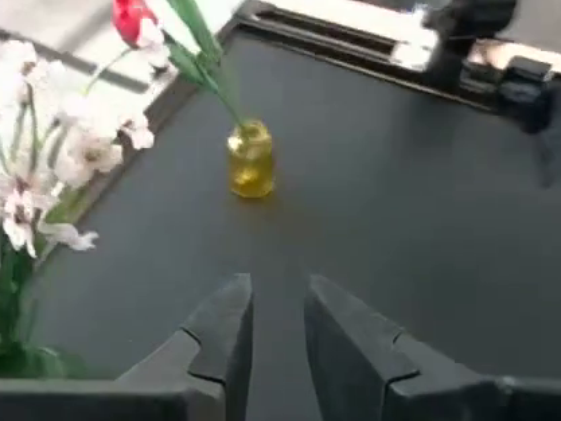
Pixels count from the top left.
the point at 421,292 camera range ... 52.1 cm
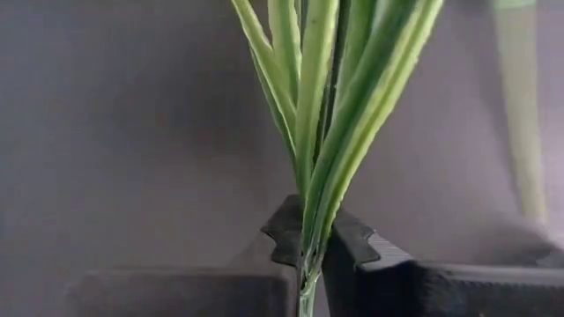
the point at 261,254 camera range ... 6.3 cm
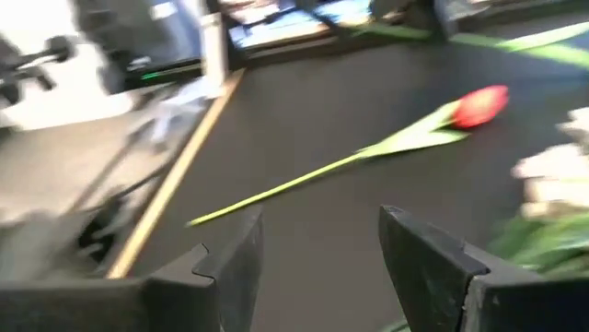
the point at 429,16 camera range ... 35.0 cm
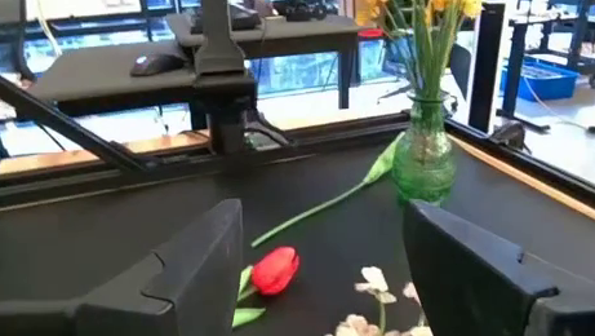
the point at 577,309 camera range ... 5.6 cm
